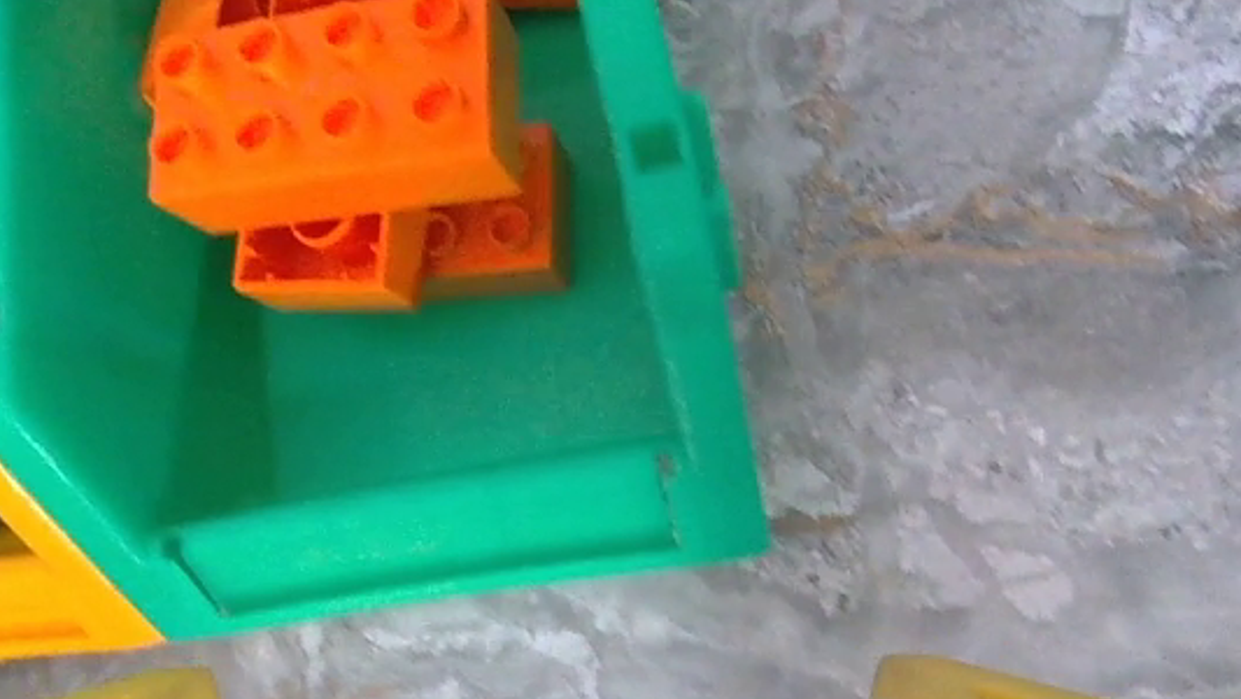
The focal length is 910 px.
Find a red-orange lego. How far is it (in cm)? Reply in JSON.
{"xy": [359, 106], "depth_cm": 14.7}
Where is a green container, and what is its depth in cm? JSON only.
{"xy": [257, 467], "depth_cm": 20.5}
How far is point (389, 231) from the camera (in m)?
0.168
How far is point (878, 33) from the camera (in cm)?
19.5
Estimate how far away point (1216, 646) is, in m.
0.160
